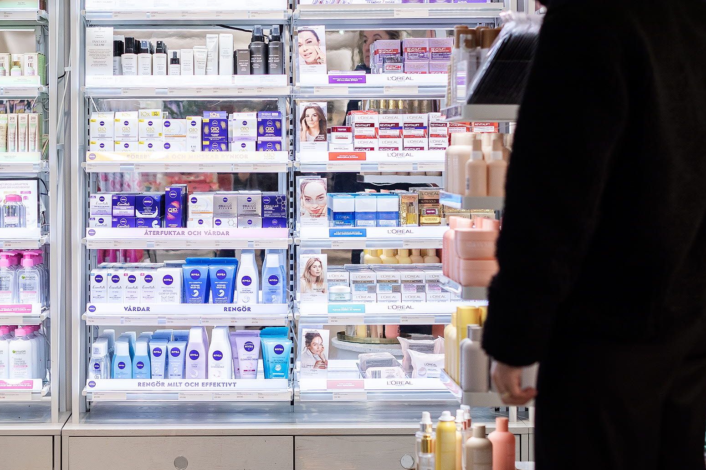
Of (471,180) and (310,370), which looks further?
(310,370)

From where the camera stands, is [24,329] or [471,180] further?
[24,329]

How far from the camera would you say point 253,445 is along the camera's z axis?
4045 millimetres

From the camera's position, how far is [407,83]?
4.26 meters

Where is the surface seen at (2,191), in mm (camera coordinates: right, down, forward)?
(-1348, -166, 4194)

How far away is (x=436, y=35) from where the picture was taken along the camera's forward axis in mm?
4514

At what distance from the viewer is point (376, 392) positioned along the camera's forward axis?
14.2 feet

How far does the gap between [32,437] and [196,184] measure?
3.81 feet

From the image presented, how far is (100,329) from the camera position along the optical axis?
4474 mm

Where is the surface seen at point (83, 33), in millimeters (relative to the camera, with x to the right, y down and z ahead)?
(-1040, -780, 4213)

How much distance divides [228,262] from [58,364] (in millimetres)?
763

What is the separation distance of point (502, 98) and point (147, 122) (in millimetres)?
1750

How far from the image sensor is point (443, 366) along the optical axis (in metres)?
3.87

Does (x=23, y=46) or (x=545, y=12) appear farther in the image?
(x=23, y=46)

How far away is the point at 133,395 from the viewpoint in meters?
4.25

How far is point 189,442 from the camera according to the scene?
13.2 feet

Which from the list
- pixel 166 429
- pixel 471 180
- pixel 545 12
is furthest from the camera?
pixel 166 429

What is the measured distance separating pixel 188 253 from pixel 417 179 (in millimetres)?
966

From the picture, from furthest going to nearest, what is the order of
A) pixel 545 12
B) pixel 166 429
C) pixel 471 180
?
pixel 166 429 > pixel 471 180 > pixel 545 12

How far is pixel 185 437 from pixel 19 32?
1.71m

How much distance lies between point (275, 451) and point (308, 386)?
338 mm

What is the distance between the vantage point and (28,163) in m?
4.12

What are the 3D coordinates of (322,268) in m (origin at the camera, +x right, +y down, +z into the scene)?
(-0.12, 0.13, 4.37)
